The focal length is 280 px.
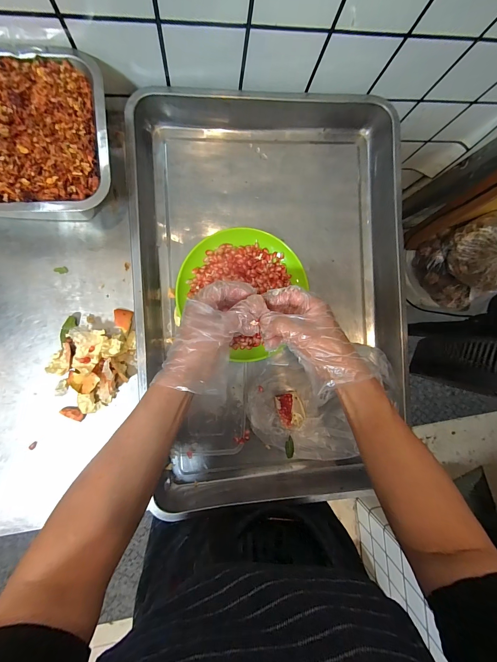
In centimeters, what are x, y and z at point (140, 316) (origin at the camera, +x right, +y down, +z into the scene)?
(-14.5, -1.9, 37.7)

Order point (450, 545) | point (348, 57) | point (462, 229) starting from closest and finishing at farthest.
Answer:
point (450, 545) < point (348, 57) < point (462, 229)

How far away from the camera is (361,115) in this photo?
1.387 ft

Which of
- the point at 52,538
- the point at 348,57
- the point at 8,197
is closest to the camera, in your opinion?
the point at 52,538

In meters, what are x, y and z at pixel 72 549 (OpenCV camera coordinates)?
(-0.140, 0.173, 0.223)

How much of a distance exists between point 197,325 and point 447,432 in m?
1.679

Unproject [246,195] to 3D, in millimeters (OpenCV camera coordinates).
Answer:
(-3, -212, 440)

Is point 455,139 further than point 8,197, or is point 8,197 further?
point 455,139

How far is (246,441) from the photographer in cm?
44.0

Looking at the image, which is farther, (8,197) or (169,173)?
(169,173)

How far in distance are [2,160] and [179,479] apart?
1.511 feet

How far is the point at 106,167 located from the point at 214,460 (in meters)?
0.420

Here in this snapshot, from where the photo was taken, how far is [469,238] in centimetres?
77.3

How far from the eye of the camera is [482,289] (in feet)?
2.736

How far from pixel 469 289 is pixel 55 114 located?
1049mm

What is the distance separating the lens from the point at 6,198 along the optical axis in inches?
12.18

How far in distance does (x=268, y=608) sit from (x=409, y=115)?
694mm

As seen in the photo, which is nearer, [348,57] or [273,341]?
[273,341]

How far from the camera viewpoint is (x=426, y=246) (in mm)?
882

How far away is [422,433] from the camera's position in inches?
57.37

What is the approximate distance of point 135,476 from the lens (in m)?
0.265

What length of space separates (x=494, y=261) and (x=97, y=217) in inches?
38.14

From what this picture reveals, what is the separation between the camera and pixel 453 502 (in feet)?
0.888
